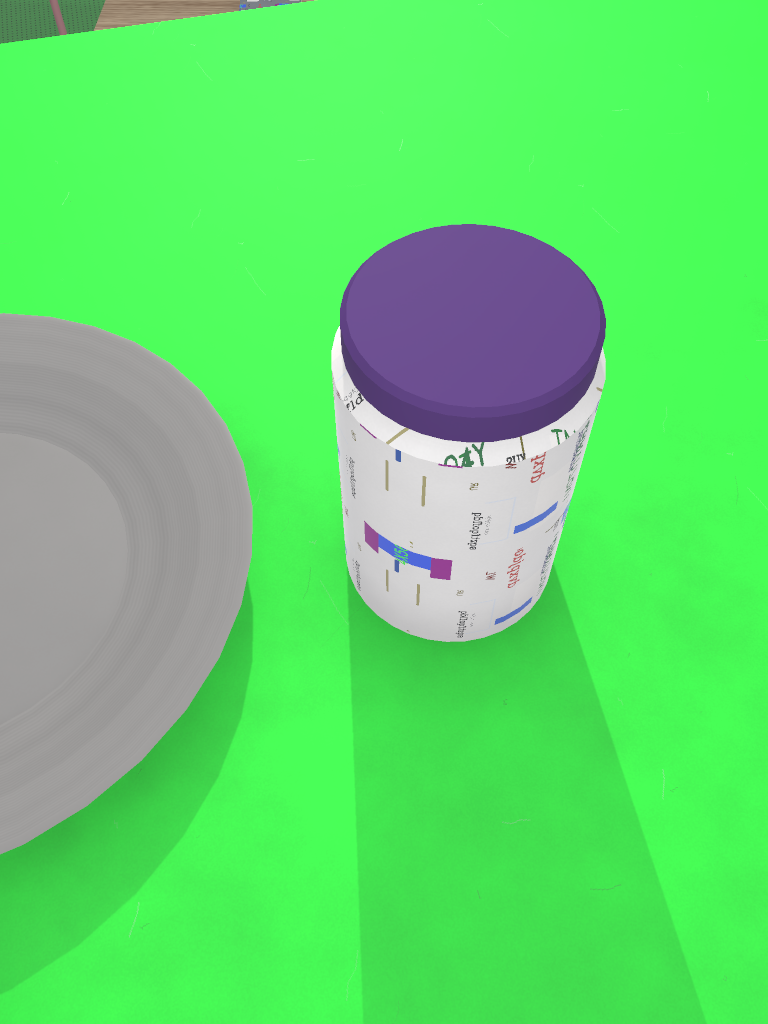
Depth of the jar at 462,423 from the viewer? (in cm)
25.8 cm
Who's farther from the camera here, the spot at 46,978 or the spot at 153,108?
The spot at 153,108
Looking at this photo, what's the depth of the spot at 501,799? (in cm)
33.8 cm
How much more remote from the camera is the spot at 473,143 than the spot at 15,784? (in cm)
21.5 cm
